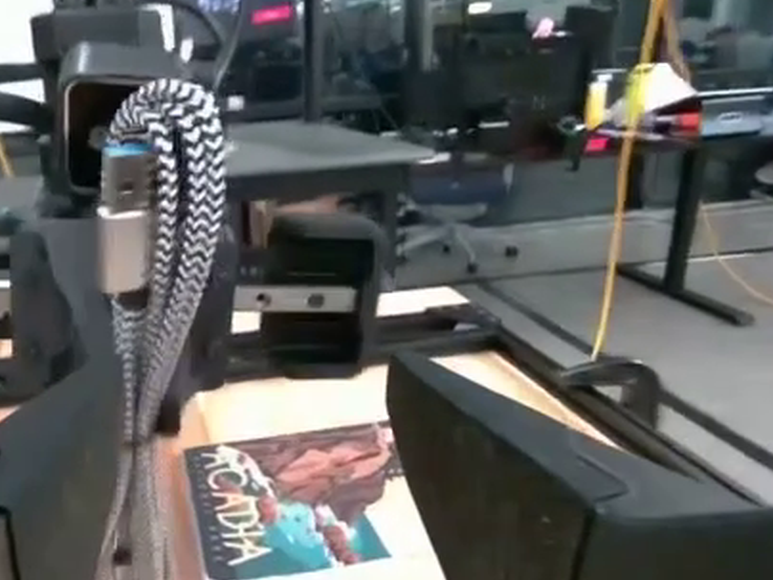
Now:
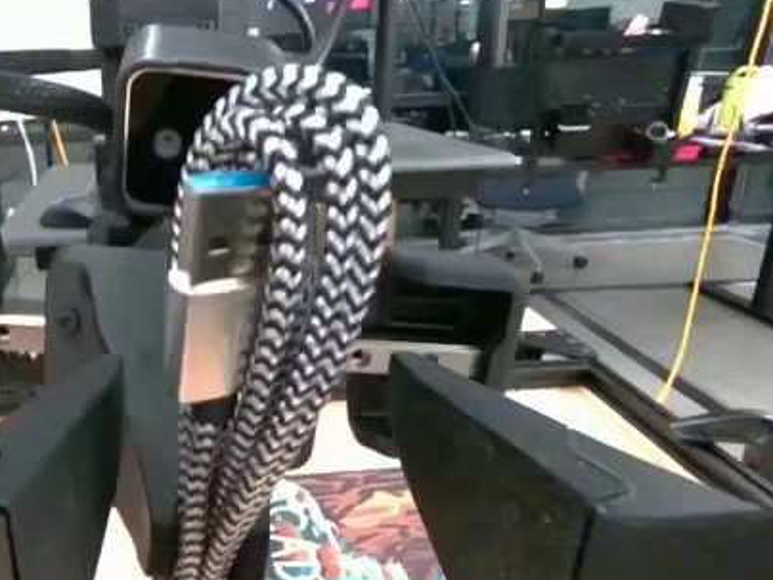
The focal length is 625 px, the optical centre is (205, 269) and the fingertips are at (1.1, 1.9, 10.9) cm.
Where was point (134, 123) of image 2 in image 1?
[73, 123]
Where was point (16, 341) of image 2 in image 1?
out of view
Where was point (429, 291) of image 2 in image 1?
[312, 245]
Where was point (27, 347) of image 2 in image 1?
out of view
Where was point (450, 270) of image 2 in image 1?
[323, 226]
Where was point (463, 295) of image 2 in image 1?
[341, 248]
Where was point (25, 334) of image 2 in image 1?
out of view
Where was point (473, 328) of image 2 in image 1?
[351, 274]
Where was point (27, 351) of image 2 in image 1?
out of view
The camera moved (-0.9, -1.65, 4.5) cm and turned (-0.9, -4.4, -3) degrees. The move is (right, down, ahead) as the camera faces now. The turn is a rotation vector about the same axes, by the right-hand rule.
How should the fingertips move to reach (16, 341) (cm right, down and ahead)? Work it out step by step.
In image 1: out of view, so can't triangulate
Depth by eye ≈ 16.4 cm
Right of the camera = (x − centre x) × depth ÷ focal length = (16 − 205) × 16.4 ÷ 625 = -5.0 cm
Down from the camera = (y − centre y) × depth ÷ focal length = (341 − 269) × 16.4 ÷ 625 = 1.9 cm
Offset = (right, down, depth) − fingertips = (-5.0, 1.9, 16.4) − (1.1, 1.9, 10.9) = (-6.1, 0.0, 5.5) cm
Between the fingers? no
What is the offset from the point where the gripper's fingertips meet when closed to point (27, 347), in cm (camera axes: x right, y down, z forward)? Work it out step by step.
In image 1: out of view, so can't triangulate
Depth by eye ≈ 16.7 cm
Right of the camera = (x − centre x) × depth ÷ focal length = (27 − 205) × 16.7 ÷ 625 = -4.8 cm
Down from the camera = (y − centre y) × depth ÷ focal length = (347 − 269) × 16.7 ÷ 625 = 2.1 cm
Offset = (right, down, depth) − fingertips = (-4.8, 2.1, 16.7) − (1.1, 1.9, 10.9) = (-5.9, 0.2, 5.8) cm
Between the fingers? no
